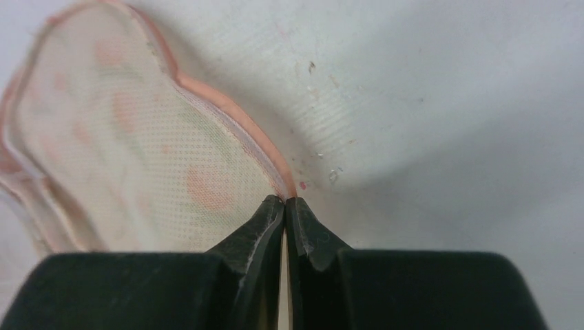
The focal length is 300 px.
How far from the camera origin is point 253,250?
3.10 inches

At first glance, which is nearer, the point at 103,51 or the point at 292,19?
the point at 292,19

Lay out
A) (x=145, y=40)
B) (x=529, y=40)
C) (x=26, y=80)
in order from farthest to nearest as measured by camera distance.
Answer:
(x=26, y=80) > (x=145, y=40) > (x=529, y=40)

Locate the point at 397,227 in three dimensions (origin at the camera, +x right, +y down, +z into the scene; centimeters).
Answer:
(6.6, 3.8, 18.1)

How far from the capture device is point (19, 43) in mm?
251

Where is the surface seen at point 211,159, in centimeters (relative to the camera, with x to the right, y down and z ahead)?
(-5.3, -0.3, 20.0)

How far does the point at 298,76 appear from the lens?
190 millimetres

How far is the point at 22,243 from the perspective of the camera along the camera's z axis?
0.265 metres

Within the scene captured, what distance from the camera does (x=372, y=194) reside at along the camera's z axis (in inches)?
7.22

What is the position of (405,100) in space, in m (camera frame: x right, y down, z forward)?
(0.068, -0.038, 0.174)

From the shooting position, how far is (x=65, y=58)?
228mm

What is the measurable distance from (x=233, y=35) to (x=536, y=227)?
21.4 cm

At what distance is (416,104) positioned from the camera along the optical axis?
6.80 inches

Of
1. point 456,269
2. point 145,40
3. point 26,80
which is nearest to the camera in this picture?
point 456,269

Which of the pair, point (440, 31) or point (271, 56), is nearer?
point (440, 31)

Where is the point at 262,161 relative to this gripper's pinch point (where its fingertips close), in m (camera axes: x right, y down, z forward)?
(-0.014, -0.020, 0.044)

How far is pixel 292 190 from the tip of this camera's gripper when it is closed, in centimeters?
1.0

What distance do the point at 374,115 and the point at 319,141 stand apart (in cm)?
3.6

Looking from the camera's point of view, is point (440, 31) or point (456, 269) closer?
point (456, 269)

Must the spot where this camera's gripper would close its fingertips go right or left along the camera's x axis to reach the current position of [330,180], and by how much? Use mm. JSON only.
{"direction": "right", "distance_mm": 29}

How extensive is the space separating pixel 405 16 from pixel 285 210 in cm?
13.1

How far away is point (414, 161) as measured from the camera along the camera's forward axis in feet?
0.576

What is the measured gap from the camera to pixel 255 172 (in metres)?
0.194

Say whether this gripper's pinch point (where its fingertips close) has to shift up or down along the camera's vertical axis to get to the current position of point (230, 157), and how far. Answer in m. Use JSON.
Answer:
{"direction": "up", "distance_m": 0.023}

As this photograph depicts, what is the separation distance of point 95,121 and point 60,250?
11.3 centimetres

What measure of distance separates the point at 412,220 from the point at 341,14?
0.132 metres

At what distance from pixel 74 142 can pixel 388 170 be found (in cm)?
23.8
